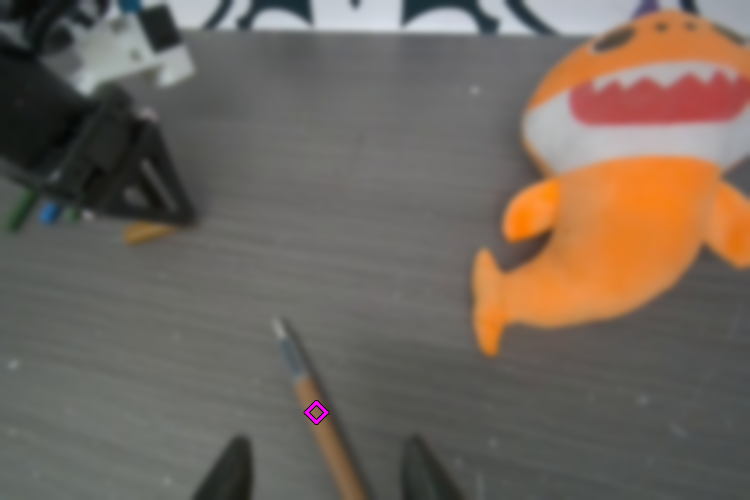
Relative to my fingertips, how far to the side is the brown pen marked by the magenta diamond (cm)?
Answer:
0.5 cm left
